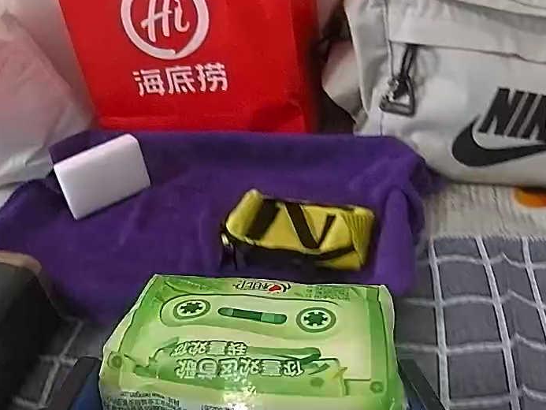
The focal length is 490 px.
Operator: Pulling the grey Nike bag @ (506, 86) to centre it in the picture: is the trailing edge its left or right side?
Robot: right
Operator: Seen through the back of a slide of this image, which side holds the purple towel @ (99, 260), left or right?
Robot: right
